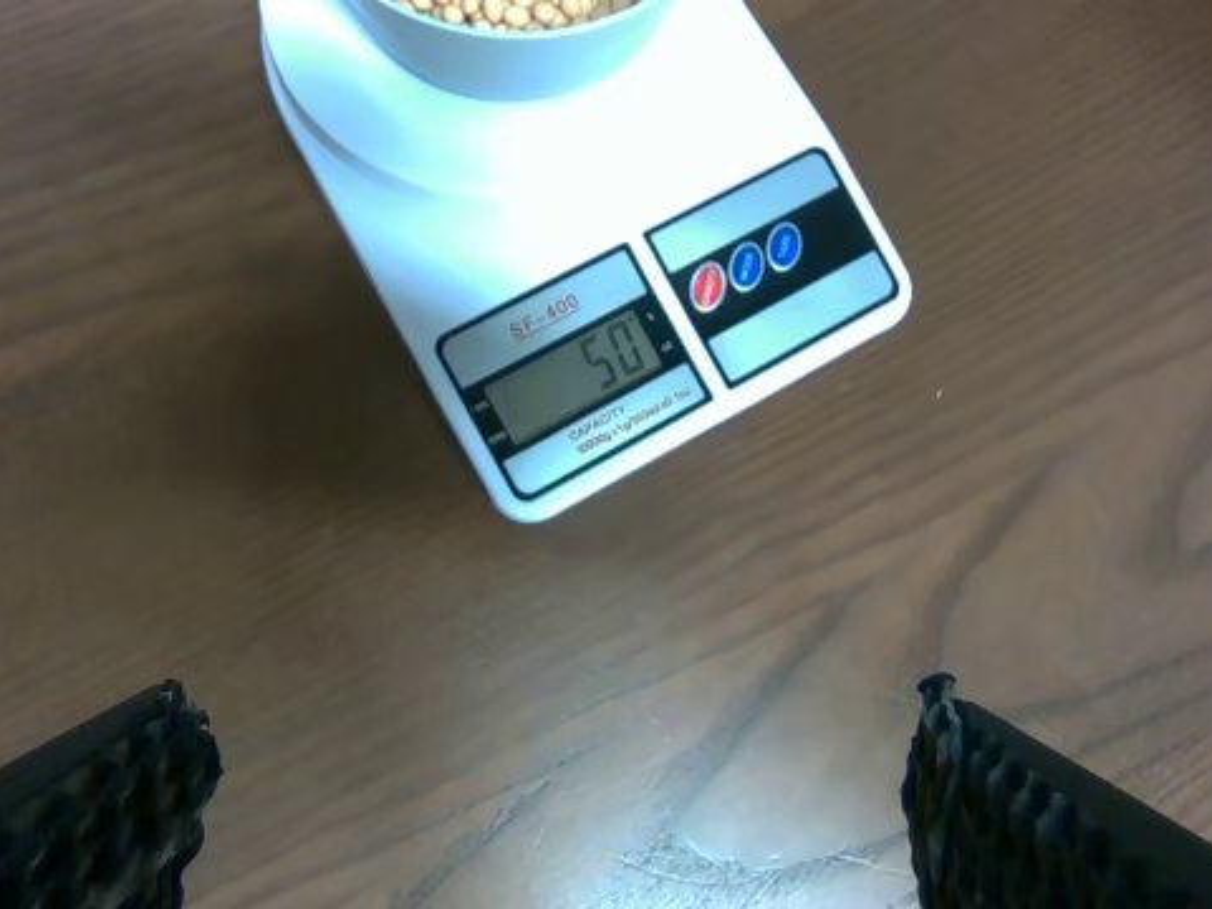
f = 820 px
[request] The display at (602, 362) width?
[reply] around 2 centimetres
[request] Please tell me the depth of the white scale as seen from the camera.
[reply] around 25 centimetres
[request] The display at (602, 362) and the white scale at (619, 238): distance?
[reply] around 4 centimetres
